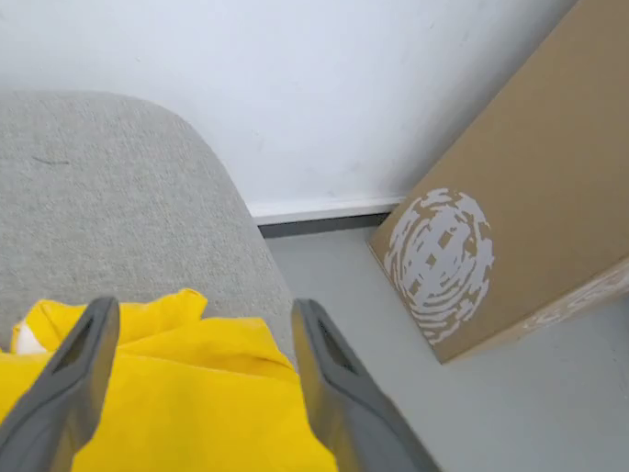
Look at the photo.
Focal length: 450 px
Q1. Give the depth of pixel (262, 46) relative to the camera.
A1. 48.0cm

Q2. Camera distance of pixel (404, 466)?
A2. 7.0cm

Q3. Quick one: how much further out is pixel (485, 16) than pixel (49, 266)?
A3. 38.8cm

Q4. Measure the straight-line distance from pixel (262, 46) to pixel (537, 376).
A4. 67.3cm

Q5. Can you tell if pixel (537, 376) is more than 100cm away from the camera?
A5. no

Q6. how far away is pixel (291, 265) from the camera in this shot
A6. 76.2cm

